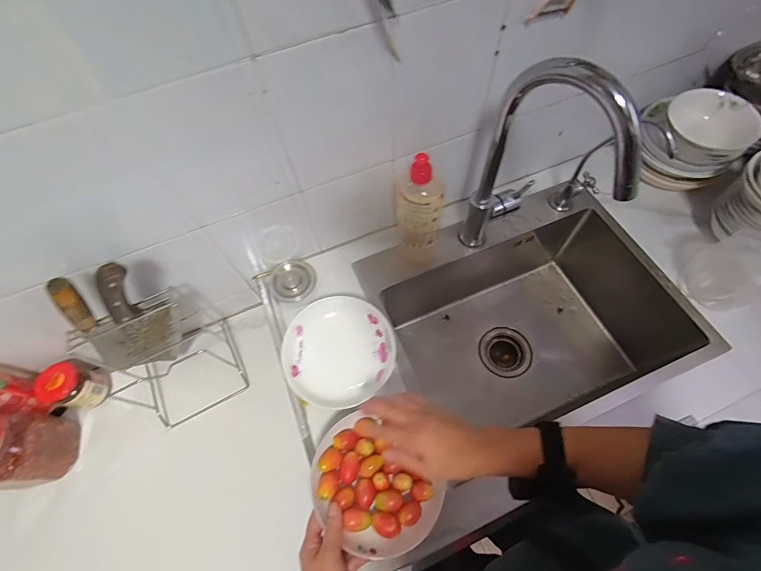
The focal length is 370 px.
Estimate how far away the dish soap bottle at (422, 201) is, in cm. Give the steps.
Opposite edges: (419, 152), (419, 263)
Physical size ≈ 17.9 cm
Size in pixels = 263 − 152 = 111 px
Depth = focal length × physical size ÷ size in pixels = 370 × 17.9 ÷ 111 = 59.7 cm
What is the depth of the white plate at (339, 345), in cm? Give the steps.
Opposite edges: (280, 352), (396, 352)
Physical size ≈ 18.5 cm
Size in pixels = 396 − 280 = 116 px
Depth = focal length × physical size ÷ size in pixels = 370 × 18.5 ÷ 116 = 59.0 cm
